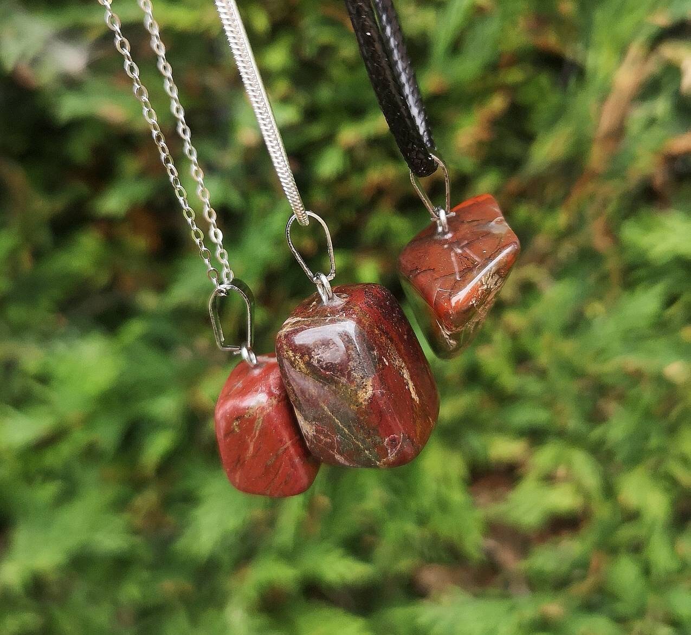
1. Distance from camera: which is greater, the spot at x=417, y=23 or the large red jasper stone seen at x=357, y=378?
Looks like the spot at x=417, y=23.
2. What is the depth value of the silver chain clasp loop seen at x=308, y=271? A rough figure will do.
Somewhere near 8 centimeters.
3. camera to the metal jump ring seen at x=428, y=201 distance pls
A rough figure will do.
8 centimeters, roughly.
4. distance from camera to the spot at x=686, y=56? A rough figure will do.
11 centimeters.
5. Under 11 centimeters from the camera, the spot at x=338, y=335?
Yes.
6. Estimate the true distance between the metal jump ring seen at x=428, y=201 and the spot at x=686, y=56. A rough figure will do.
My estimate is 6 centimeters.
